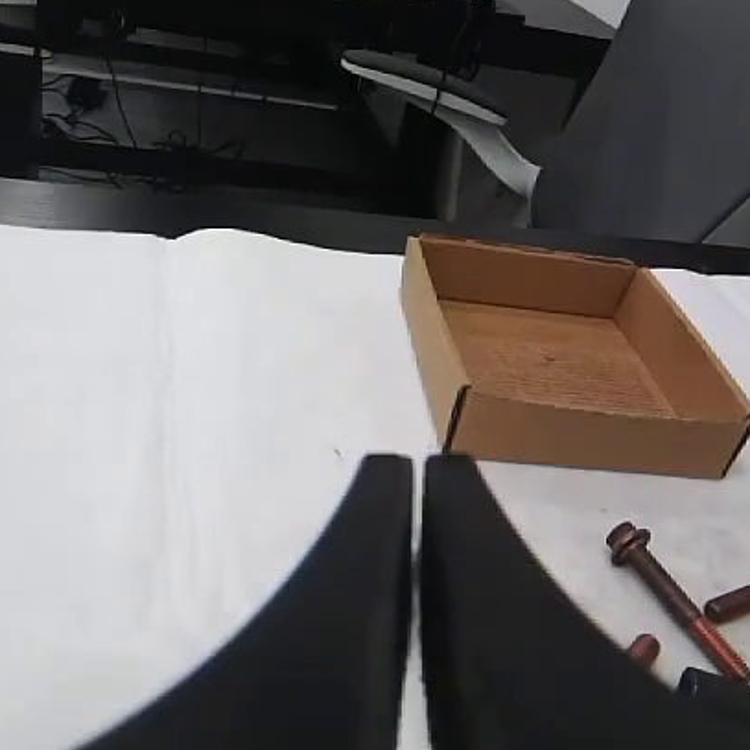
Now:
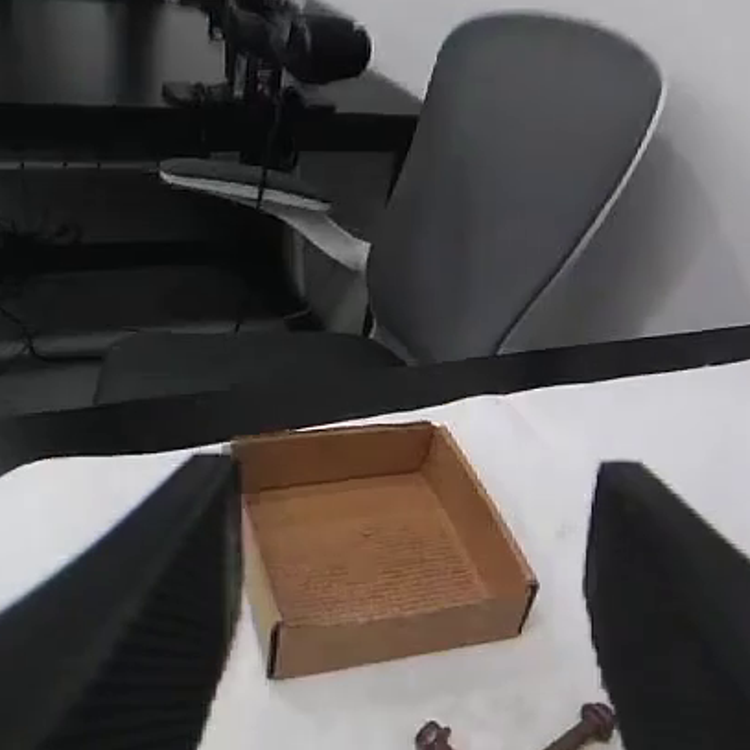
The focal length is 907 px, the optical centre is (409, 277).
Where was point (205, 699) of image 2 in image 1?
on the gripper
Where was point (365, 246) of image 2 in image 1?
[535, 169]
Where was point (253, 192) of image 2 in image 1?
[430, 93]
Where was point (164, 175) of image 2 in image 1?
[345, 64]
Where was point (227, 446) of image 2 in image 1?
[414, 243]
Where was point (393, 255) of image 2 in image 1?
[571, 170]
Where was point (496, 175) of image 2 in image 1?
[702, 82]
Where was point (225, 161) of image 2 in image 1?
[406, 60]
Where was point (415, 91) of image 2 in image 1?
[608, 20]
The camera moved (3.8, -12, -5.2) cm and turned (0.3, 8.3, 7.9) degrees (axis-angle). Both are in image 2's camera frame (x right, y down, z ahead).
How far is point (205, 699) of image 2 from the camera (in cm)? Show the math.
Same point in image 1: it moves with the camera, so can't triangulate
Depth ≈ 10.3 cm
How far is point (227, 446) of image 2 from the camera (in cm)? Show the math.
Same point in image 1: (414, 243)
Lens distortion: small
Without the rotation = (414, 243) rotated by (-0.3, -8.3, -7.9) degrees = (278, 256)
Parallax in y = 256 − 446 = -190 px
Pixels from centre = 256 − 277 = -21 px
Depth = (focal length × move down − pixels from centre × move ahead) / parallax = (907 × (-12) − (-21) × (-5.2)) / (-190) = (-10884 − 109.2) / (-190) = -10993.2 / (-190) = 57.9 cm
